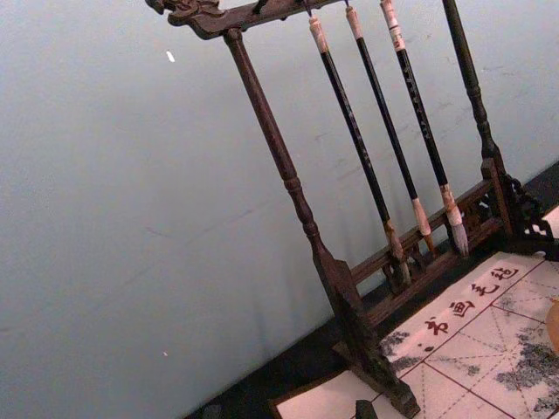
Of the surface at (65, 85) and the surface at (160, 303), the one sitting further away is the surface at (160, 303).
Looking through the camera, the surface at (275, 222) is about 40 cm away.
The depth of the surface at (268, 52) is 36 cm.
Of the pair the surface at (67, 89) and the surface at (256, 324), the one farther out is the surface at (256, 324).
From where the picture was taken, the surface at (71, 241) is about 33 cm away.
The surface at (268, 52) lies at a distance from the surface at (275, 222) of about 18 cm.
